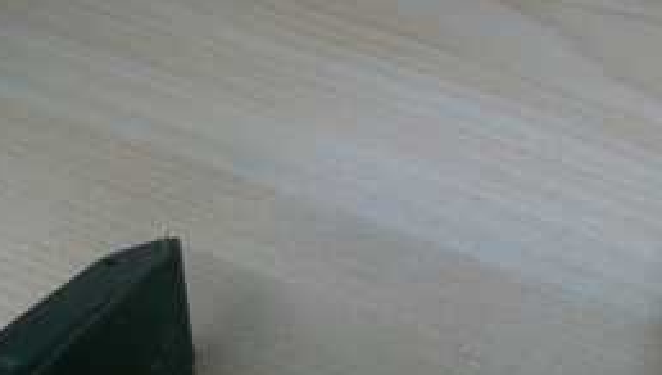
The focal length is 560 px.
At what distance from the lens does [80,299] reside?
6.8 cm

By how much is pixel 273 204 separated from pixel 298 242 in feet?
0.034

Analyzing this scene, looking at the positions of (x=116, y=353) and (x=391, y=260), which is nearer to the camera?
(x=116, y=353)

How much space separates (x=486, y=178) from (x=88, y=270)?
7.3 cm

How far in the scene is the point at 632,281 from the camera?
96 mm

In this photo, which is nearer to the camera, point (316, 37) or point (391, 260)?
point (391, 260)

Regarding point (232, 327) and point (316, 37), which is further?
point (316, 37)

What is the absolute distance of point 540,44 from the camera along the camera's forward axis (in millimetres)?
127

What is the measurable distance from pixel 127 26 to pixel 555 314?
0.391ft

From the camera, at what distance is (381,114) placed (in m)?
0.123

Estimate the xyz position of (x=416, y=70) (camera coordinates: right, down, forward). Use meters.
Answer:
(0.020, -0.027, 0.128)

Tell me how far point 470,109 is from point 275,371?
0.067m

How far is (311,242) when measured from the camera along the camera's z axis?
10.9 centimetres

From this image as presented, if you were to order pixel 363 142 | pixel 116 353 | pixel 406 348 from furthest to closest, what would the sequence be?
pixel 363 142 → pixel 406 348 → pixel 116 353

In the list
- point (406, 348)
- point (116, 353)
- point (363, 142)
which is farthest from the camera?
point (363, 142)

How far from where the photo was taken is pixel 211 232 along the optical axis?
0.113 meters

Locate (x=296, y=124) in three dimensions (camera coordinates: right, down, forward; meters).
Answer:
(-0.007, -0.013, 0.124)

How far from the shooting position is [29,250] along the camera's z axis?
11.6 cm

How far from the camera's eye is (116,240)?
11.4cm

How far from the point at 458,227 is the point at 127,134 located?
7.4cm

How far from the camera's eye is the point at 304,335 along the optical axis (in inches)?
3.93

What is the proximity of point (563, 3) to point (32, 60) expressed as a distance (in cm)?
12.8

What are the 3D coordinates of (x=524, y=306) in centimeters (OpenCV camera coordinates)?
(3.5, 2.2, 9.6)
